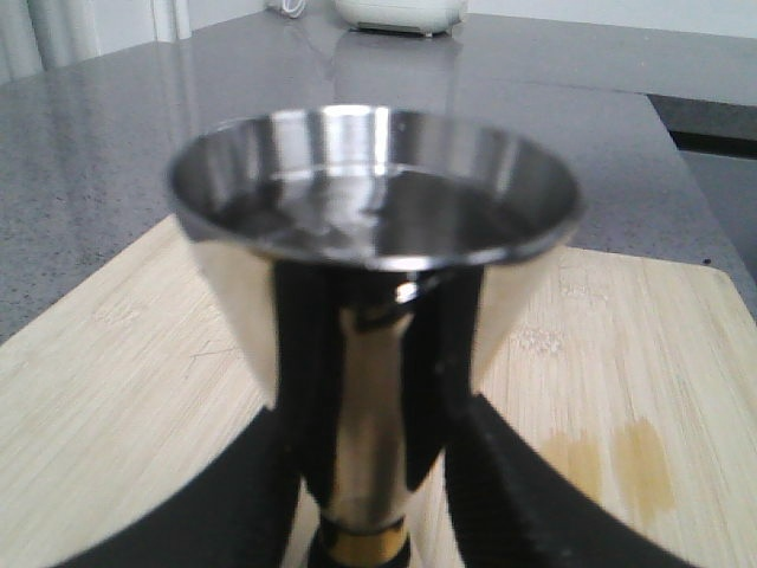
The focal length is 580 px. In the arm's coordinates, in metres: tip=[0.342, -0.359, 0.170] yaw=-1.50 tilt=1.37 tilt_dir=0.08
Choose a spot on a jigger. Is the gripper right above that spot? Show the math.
Jigger: at (356, 233)
Going straight down, the gripper lands at: (377, 426)
Error right in the picture ≈ -0.004 m
Error up in the picture ≈ -0.004 m
Picture right, in the arm's axes = (cos(yaw), sin(yaw)) = (cos(-1.50), sin(-1.50)) = (0.071, -0.997)
Picture up, in the arm's axes = (-sin(yaw), cos(yaw)) = (0.997, 0.071)
Move = error right × picture right + error up × picture up = -0.004 × (0.071, -0.997) + (-0.004) × (0.997, 0.071) = (-0.004, 0.004) m
Goal = tip + move = (0.342, -0.359) + (-0.004, 0.004) = (0.338, -0.355) m
Distance to move = √((-0.004)² + 0.004²) = 0.006 m
Lined up (within 0.02 m)? 0.006 < 0.02, so yes
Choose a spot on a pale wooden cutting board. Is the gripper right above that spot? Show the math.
Pale wooden cutting board: at (623, 372)
Going straight down, the gripper lands at: (377, 426)
Error right in the picture ≈ 0.090 m
Error up in the picture ≈ 0.078 m
Picture right, in the arm's axes = (cos(yaw), sin(yaw)) = (cos(-1.50), sin(-1.50)) = (0.071, -0.997)
Picture up, in the arm's axes = (-sin(yaw), cos(yaw)) = (0.997, 0.071)
Move = error right × picture right + error up × picture up = 0.090 × (0.071, -0.997) + 0.078 × (0.997, 0.071) = (0.084, -0.084) m
Goal = tip + move = (0.342, -0.359) + (0.084, -0.084) = (0.426, -0.443) m
Distance to move = √(0.084² + (-0.084)²) = 0.119 m
Lined up (within 0.02 m)? 0.119 ≥ 0.02, so no
